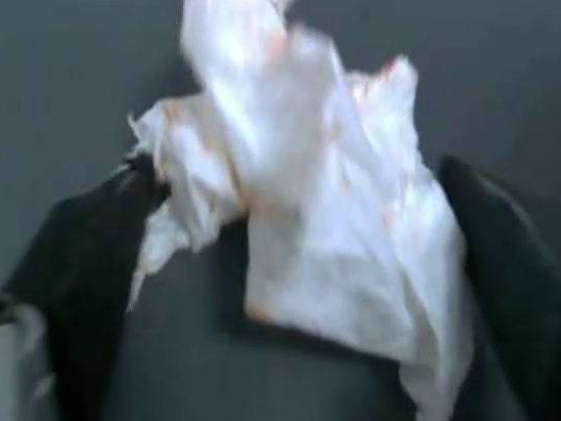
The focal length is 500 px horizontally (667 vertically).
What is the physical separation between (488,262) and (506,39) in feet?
0.28

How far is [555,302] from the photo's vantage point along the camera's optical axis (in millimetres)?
90

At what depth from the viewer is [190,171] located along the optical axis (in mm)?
115

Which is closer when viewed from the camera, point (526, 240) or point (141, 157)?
point (526, 240)

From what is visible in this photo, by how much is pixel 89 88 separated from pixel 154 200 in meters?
0.04

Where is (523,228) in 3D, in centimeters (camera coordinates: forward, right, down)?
(9.9, 4.8, 0.3)

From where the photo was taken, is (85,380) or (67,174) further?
(67,174)

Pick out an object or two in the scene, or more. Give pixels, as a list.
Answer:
- crumpled tissue (318, 200)

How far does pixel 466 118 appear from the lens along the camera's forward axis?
0.492 ft

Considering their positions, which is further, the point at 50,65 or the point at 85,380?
the point at 50,65

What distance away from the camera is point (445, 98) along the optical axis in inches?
6.00

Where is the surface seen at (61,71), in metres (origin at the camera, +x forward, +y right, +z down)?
(0.144, -0.065, -0.031)

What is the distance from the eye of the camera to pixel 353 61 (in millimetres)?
155

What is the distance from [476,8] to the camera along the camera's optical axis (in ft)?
0.57

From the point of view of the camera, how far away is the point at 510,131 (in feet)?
0.49

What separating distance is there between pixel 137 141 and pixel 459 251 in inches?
3.29

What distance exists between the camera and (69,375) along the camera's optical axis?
8.7cm

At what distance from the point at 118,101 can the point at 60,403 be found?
7.3 cm
